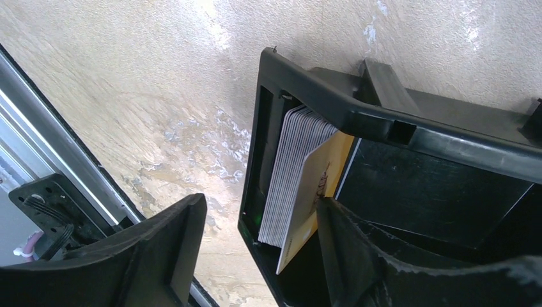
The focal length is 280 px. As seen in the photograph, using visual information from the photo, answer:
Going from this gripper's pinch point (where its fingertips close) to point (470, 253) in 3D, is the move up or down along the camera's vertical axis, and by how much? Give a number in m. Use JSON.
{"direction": "down", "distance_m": 0.040}

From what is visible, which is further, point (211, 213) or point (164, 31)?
point (211, 213)

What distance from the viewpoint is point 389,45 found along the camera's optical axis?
0.465 ft

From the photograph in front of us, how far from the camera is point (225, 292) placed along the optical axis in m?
0.29

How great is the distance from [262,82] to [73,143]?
0.606ft

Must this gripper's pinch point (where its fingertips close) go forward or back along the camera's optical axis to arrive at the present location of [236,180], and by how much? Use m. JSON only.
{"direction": "forward", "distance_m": 0.060}

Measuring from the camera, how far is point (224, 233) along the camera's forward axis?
0.24 meters

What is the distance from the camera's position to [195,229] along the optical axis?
0.13 metres

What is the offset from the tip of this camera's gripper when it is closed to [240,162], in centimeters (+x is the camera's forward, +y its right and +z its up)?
(5.0, -1.8, 1.9)

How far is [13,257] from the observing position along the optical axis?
0.31 metres

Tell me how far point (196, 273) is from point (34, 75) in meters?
0.22

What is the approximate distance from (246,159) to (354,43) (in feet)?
0.34

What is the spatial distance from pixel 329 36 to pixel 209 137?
10.2 centimetres

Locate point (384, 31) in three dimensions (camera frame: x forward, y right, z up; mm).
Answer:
(139, 55, 63)

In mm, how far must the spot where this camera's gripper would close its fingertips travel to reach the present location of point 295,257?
36

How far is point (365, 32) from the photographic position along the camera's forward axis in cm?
14.0

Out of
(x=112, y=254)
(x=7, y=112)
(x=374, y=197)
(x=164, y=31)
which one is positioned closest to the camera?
(x=112, y=254)

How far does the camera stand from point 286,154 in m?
0.12

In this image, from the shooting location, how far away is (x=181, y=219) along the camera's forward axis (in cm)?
11.0

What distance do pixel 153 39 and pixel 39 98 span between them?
11.4 cm

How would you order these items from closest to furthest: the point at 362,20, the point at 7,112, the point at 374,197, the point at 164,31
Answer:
1. the point at 362,20
2. the point at 164,31
3. the point at 374,197
4. the point at 7,112

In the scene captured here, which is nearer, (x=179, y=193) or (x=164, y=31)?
(x=164, y=31)

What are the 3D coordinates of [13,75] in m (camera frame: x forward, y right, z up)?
(0.197, -0.190, 0.058)

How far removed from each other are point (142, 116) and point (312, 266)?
0.15m

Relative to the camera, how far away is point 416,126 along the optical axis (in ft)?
0.28

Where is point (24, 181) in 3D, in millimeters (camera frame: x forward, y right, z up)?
(250, -231, -23)

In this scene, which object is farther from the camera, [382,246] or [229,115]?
[229,115]
